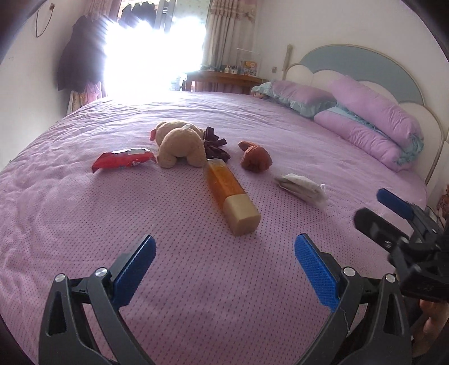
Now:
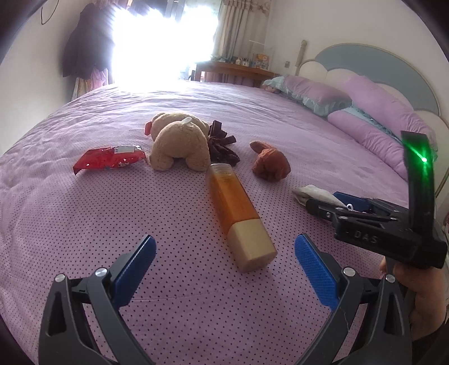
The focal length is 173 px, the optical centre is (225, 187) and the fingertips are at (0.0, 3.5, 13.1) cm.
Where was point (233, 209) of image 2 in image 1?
[225, 188]
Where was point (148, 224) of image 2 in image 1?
[160, 205]
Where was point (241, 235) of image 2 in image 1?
[232, 204]
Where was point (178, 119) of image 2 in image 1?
[179, 126]
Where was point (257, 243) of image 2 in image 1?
[244, 208]
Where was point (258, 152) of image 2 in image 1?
[244, 150]
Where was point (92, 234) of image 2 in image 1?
[113, 216]
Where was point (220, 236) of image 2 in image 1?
[217, 211]
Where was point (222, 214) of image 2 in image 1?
[217, 194]
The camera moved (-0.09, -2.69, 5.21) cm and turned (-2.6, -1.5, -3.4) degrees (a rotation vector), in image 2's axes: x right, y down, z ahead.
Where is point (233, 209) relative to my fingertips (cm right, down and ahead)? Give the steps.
Match in image 1: (225, 188)
Lens distortion: small
Without the rotation = (225, 188) rotated by (2.6, 1.5, 3.4) degrees = (230, 180)
Shift in y = 180 − 209 = -29 px
Pixels from centre = 180 − 187 = -7 px
Depth = (focal length × move down − pixels from centre × move ahead) ÷ shift = (173 × (-2.69) − (-7) × 5.21) ÷ (-29) = (-465.37 − (-36.47)) ÷ (-29) = -428.9 ÷ (-29) = 14.8 cm
Right of the camera = (x − centre x) × depth ÷ focal length = (233 − 225) × 14.8 ÷ 173 = 0.7 cm
Down from the camera = (y − centre y) × depth ÷ focal length = (209 − 187) × 14.8 ÷ 173 = 1.9 cm
Offset = (right, down, depth) − fingertips = (0.7, 1.9, 14.8) − (0.0, 3.5, 13.1) = (0.7, -1.6, 1.7) cm
Would closing now pinch that exact spot? no
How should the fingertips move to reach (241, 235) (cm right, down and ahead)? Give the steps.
Match in image 1: (232, 204)
Lens distortion: small
Without the rotation = (232, 204) rotated by (2.6, 1.5, 3.4) degrees = (236, 197)
Shift in y = 197 − 235 = -38 px
Pixels from centre = 197 − 187 = 10 px
Depth = (focal length × move down − pixels from centre × move ahead) ÷ shift = (173 × (-2.69) − 10 × 5.21) ÷ (-38) = (-465.37 − 52.1) ÷ (-38) = -517.47 ÷ (-38) = 13.6 cm
Right of the camera = (x − centre x) × depth ÷ focal length = (241 − 225) × 13.6 ÷ 173 = 1.3 cm
Down from the camera = (y − centre y) × depth ÷ focal length = (235 − 187) × 13.6 ÷ 173 = 3.8 cm
Offset = (right, down, depth) − fingertips = (1.3, 3.8, 13.6) − (0.0, 3.5, 13.1) = (1.3, 0.3, 0.5) cm
Would closing now pinch that exact spot? yes
